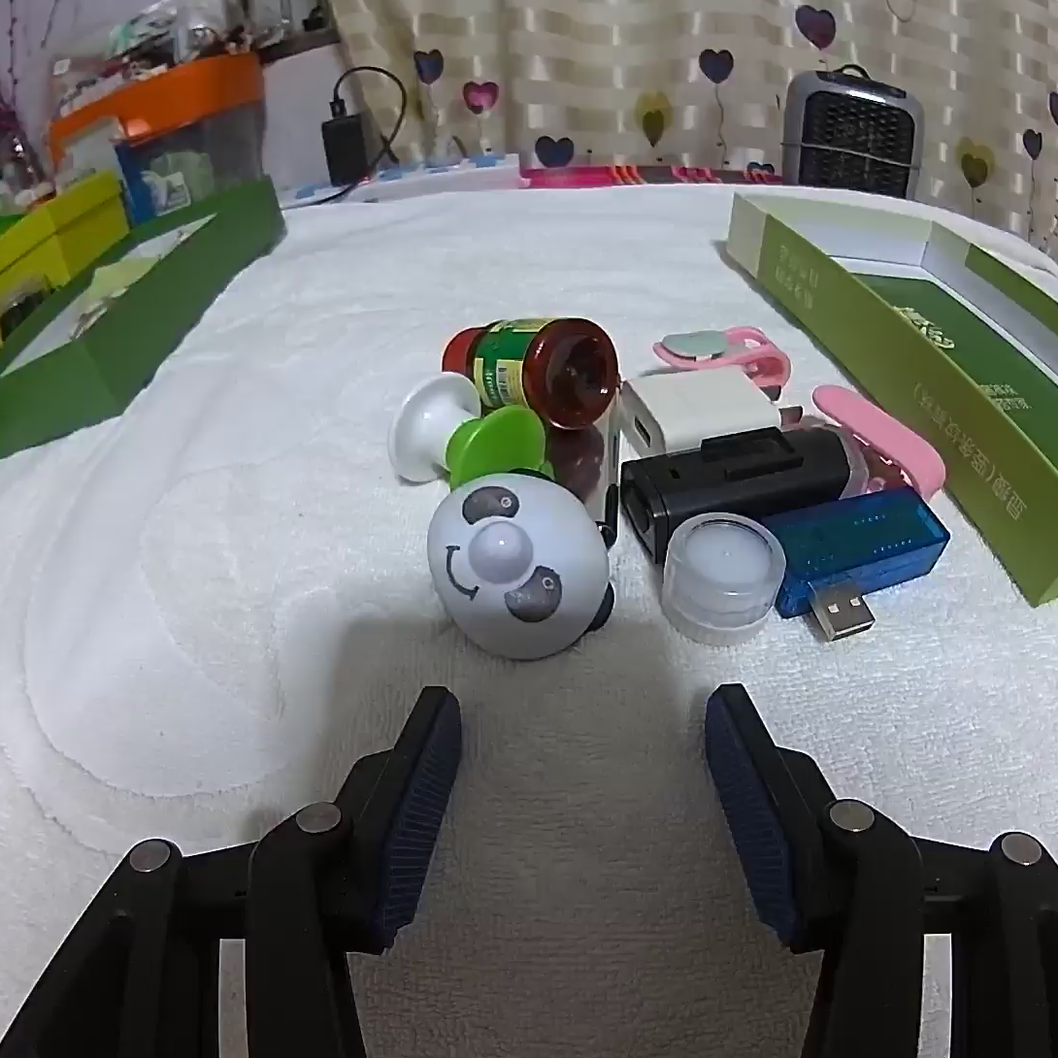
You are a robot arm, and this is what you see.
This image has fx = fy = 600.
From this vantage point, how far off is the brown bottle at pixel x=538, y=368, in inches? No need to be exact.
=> 6 in
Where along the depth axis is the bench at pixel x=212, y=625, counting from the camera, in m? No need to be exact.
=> 0.14 m
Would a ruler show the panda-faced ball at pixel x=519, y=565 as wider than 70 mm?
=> no
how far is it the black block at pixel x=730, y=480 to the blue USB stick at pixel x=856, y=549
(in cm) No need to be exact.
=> 4 cm
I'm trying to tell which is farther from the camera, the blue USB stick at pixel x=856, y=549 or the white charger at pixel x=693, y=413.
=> the white charger
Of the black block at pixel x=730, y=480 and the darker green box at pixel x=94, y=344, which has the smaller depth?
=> the black block
